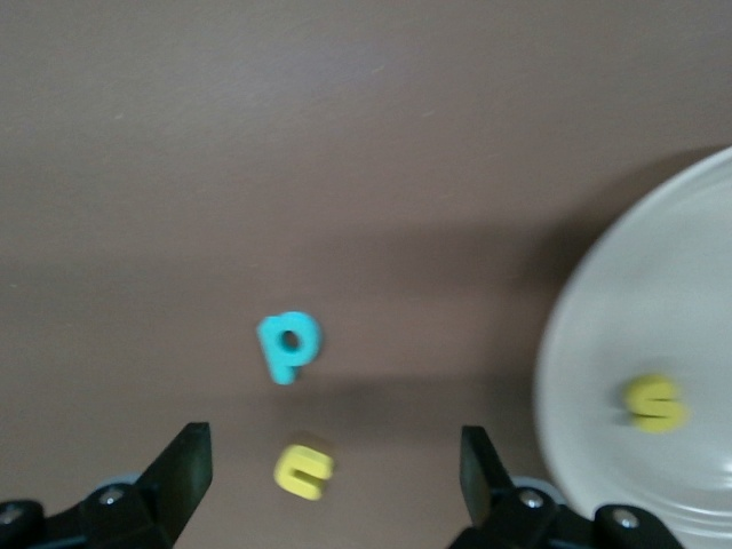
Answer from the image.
### Which of the beige plate near [641, 332] or point [470, 479] is the shorter distance from the camera? Reply in plain English.
In this photo, of the beige plate near [641, 332] and point [470, 479], the one closer to the camera is point [470, 479].

### Can you estimate how far the beige plate near [641, 332] is from point [703, 74]? Reply in plain English.
Taking depth into account, point [703, 74] and the beige plate near [641, 332] are 10.3 centimeters apart.

### From where this photo was taken, how far away is point [180, 175]? Reply in plain English.
Point [180, 175] appears at a camera distance of 19.4 centimeters.

### From the camera's point of view, how much farther is point [332, 334] than point [355, 69]? Reply in plain English.
With point [355, 69] set to zero depth, point [332, 334] sits at 3.0 centimeters.

### Is distance camera to point [703, 74] smaller than 12 centimeters? Reply YES or NO.
NO

